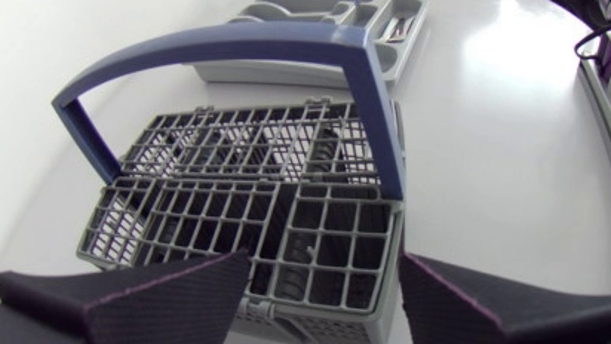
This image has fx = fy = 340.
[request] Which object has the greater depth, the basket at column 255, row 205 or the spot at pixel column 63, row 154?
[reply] the spot at pixel column 63, row 154
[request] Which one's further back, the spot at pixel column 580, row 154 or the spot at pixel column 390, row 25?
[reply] the spot at pixel column 390, row 25
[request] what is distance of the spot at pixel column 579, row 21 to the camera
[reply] approximately 46.0 cm
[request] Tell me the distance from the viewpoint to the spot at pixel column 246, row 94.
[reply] approximately 49.5 cm
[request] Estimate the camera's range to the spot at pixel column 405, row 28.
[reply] approximately 52.4 cm
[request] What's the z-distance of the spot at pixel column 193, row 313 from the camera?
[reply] approximately 7.2 cm
